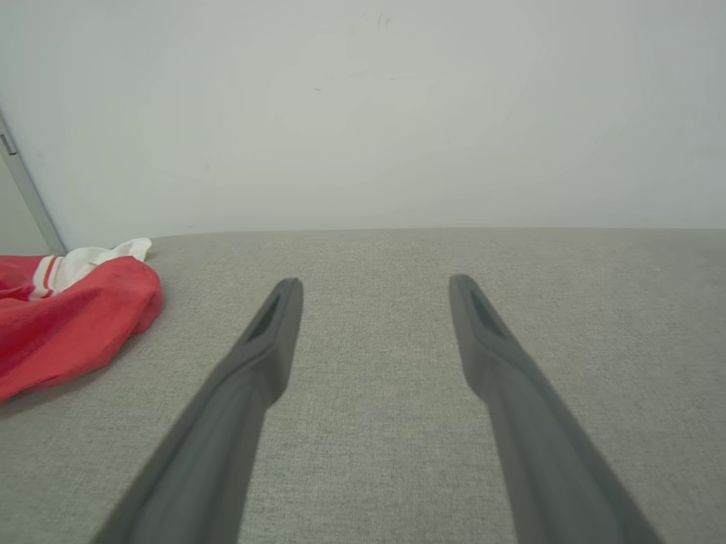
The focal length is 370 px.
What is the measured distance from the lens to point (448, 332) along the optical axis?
288mm

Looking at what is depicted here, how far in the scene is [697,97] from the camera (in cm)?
51.3

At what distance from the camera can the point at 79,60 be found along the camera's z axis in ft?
1.940

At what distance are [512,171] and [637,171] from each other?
217 millimetres

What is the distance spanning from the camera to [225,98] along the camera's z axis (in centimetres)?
59.9

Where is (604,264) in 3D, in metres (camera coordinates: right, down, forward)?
(0.249, -0.008, 0.359)

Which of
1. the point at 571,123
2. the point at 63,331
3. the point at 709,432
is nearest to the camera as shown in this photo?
the point at 709,432

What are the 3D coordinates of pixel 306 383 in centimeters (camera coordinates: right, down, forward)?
(-3.8, 7.6, 25.7)

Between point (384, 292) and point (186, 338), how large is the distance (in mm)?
170

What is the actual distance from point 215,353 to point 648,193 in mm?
716

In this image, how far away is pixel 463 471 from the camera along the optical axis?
199mm

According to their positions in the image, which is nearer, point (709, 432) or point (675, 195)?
point (709, 432)

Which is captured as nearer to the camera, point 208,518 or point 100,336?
point 208,518

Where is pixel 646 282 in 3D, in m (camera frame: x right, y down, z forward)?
(0.268, 0.011, 0.324)

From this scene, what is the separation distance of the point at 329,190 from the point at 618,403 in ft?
1.784

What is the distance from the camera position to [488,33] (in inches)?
20.05

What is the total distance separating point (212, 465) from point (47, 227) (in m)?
0.921

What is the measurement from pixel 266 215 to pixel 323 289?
39.2cm

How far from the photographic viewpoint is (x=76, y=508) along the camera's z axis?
203 mm

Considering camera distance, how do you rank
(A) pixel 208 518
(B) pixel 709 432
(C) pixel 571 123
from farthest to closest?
(C) pixel 571 123, (B) pixel 709 432, (A) pixel 208 518

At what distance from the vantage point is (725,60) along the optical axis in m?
0.483

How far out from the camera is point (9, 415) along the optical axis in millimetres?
259
